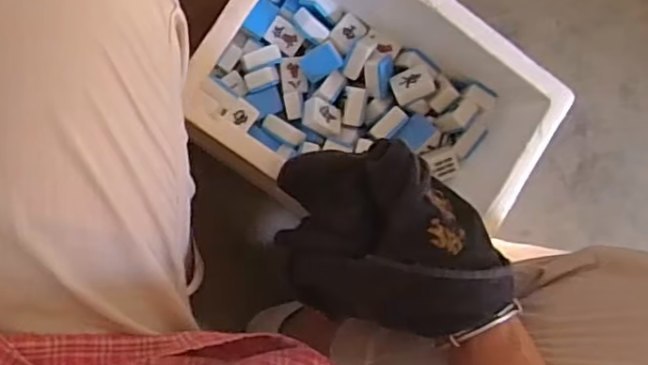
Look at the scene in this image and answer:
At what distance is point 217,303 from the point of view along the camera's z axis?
794mm

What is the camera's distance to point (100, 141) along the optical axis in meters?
0.325

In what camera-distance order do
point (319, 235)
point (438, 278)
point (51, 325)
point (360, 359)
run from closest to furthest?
point (51, 325)
point (438, 278)
point (319, 235)
point (360, 359)

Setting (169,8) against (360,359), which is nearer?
(169,8)

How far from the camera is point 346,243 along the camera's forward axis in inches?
18.91

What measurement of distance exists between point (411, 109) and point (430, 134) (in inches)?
1.30

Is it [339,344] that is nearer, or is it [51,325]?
[51,325]

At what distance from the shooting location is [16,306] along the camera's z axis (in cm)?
32.4

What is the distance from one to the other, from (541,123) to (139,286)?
0.421 m

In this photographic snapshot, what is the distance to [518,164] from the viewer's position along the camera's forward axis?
62.9 centimetres

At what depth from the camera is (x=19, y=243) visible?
313 millimetres

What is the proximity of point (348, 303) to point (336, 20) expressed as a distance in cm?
32.5

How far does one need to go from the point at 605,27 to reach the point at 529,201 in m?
0.237

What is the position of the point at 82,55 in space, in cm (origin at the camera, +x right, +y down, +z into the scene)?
(-12.3, -6.5, 30.9)

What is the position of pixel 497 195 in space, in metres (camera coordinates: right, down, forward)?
(0.157, 0.011, 0.623)

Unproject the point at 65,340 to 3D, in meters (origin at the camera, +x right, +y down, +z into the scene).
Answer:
(-0.144, 0.087, 0.342)

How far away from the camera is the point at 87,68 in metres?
0.312

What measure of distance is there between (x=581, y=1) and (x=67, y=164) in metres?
0.744

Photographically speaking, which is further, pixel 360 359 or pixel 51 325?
pixel 360 359

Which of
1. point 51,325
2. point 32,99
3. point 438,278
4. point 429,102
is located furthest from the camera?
point 429,102

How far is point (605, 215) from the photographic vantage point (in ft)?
2.985

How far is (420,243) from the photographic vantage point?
1.373 feet

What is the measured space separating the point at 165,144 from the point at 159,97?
1.11 inches
